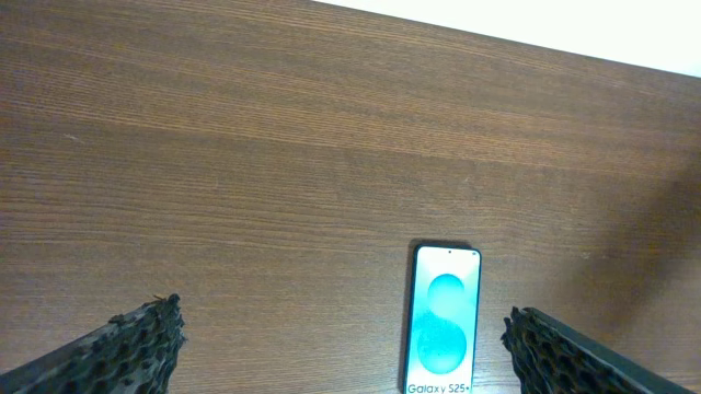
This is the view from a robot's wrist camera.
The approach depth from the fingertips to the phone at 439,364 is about 18.0 centimeters.
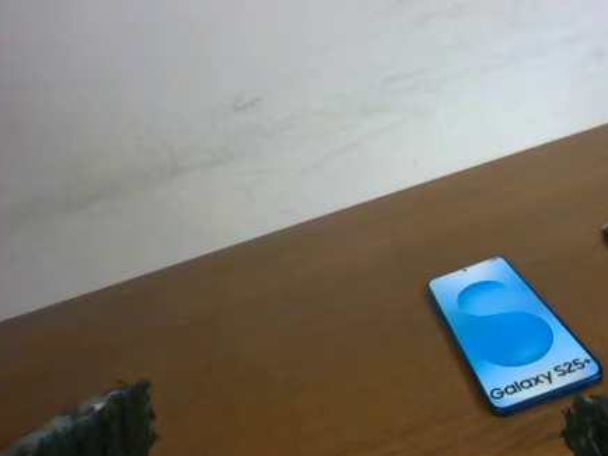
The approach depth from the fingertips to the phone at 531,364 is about 17.1 centimeters.
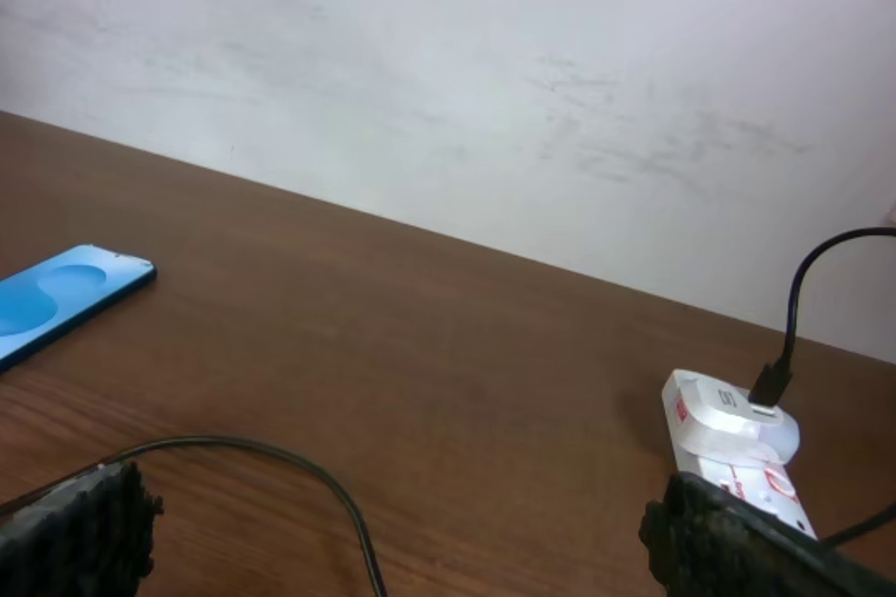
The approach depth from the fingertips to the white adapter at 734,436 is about 19.3 centimeters.
